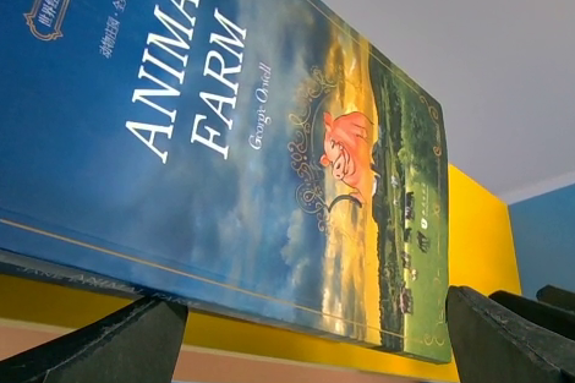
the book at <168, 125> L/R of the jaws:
left
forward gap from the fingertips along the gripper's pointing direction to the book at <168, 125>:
1.3 inches
